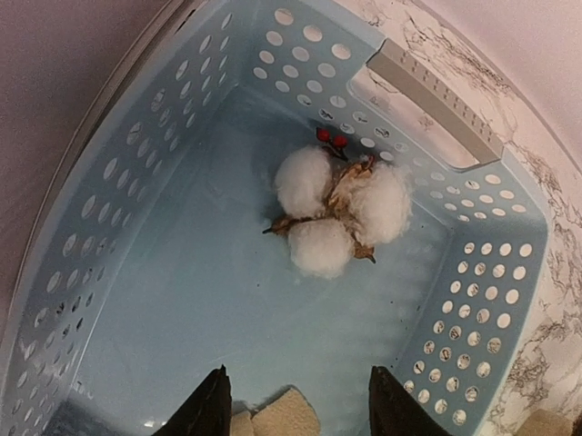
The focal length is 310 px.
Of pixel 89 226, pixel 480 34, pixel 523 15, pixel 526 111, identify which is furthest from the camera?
pixel 526 111

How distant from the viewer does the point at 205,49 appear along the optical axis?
0.106 m

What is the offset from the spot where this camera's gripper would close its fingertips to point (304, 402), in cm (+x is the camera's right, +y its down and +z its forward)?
(0.4, 6.0, 7.9)

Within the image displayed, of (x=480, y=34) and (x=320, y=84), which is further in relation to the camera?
(x=480, y=34)

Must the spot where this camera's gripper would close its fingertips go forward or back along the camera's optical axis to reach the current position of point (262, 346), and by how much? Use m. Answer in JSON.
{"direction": "forward", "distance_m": 0.076}

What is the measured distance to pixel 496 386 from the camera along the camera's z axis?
0.123m

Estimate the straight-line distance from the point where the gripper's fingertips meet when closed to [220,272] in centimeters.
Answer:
8.8

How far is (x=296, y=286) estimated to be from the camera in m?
0.177

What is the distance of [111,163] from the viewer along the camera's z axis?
89 millimetres

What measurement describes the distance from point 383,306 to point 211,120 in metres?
0.159

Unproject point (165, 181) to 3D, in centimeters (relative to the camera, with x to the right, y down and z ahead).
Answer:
(-7.2, -2.3, 15.6)

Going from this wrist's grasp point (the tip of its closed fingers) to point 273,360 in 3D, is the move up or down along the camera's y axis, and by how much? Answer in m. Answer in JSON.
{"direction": "down", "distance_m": 0.028}

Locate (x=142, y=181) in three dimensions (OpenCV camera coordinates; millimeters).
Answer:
(-70, -20, 127)

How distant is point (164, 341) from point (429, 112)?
0.182 metres

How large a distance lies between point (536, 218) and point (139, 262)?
0.750 feet

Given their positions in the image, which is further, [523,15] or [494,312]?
[523,15]

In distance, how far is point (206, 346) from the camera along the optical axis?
0.160 meters

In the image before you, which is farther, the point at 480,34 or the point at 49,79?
the point at 480,34

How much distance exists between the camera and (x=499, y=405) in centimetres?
23.9

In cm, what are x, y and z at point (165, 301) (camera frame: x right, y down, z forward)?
(-7.2, 4.2, 15.5)

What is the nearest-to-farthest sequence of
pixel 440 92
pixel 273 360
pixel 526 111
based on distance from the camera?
pixel 440 92 < pixel 273 360 < pixel 526 111

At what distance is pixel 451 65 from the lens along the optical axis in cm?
23.6

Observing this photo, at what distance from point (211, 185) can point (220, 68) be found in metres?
0.064

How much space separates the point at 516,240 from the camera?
0.158 m

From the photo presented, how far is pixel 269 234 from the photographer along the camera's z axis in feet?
0.573

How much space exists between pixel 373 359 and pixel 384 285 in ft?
0.168

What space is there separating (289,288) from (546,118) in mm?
395
